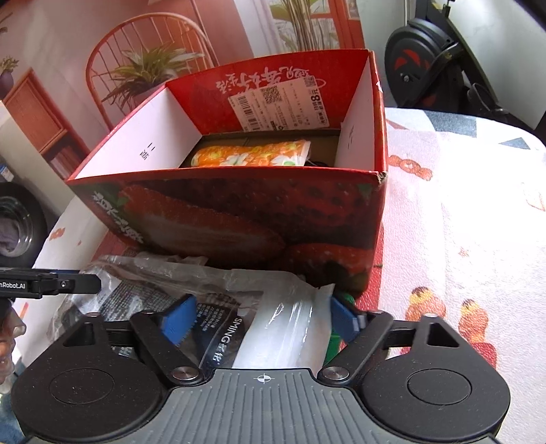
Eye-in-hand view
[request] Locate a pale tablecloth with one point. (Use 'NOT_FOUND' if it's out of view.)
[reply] (478, 222)
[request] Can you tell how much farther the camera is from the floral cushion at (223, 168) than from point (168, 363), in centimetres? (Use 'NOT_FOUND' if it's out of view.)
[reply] NOT_FOUND
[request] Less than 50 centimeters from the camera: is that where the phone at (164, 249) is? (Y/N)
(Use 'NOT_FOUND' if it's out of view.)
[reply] NOT_FOUND
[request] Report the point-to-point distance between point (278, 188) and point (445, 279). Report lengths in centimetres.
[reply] roughly 17.5 centimeters
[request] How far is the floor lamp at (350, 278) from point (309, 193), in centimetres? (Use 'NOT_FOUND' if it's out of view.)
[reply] NOT_FOUND
